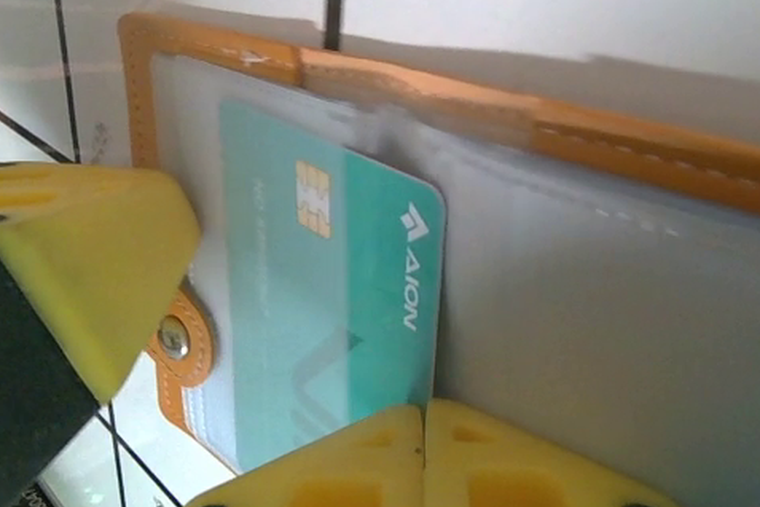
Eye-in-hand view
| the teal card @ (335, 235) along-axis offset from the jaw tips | 0.02m. |
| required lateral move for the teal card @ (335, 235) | Left. |
